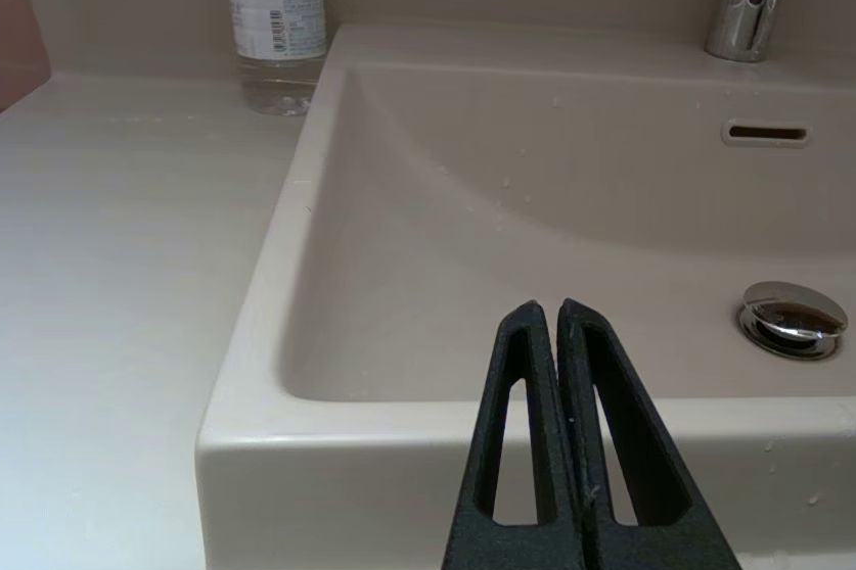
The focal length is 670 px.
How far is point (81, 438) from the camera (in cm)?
24.9
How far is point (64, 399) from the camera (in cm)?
26.4
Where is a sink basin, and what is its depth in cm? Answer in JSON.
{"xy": [629, 175], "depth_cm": 48.7}
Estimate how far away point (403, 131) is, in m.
0.455
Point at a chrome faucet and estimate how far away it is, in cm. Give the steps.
Pixel: (757, 19)
Endpoints: (718, 9), (773, 22)
Size in pixels = √((773 - 718)² + (22 - 9)²) = 57 px
Physical size ≈ 4.3 cm
Depth = focal length · physical size / size in pixels = 670 · 4.3 / 57 = 50.5 cm
